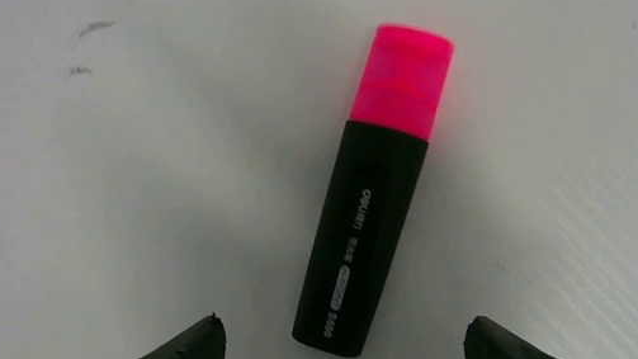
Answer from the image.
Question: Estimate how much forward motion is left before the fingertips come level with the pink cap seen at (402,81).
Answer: Counting only the direction the gripper points, the pink cap seen at (402,81) is ahead of the jaw tips by 60 mm.

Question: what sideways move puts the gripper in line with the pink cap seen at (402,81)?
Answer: To be in line with the pink cap seen at (402,81), the fingertips should slide 18 mm to the right.

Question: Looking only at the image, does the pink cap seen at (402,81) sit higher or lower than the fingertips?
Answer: The pink cap seen at (402,81) is higher in the image.

